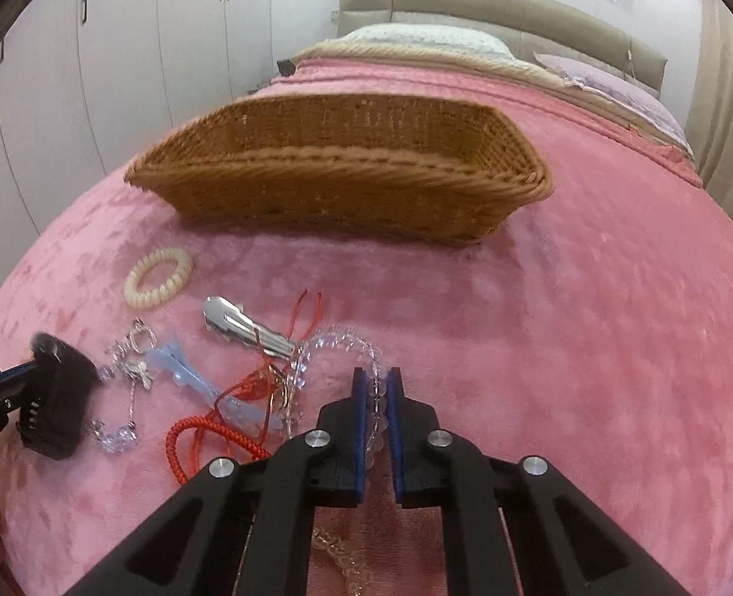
**Question:** In the actual world, pixel (455, 420) is how far from pixel (420, 397)?
**Answer:** 0.018 metres

**Question:** From the camera, how far is pixel (420, 397)?
**Answer:** 0.122 metres

**Question:** Compute the depth of pixel (455, 420) in camera coordinates.
**Answer:** 0.115 metres

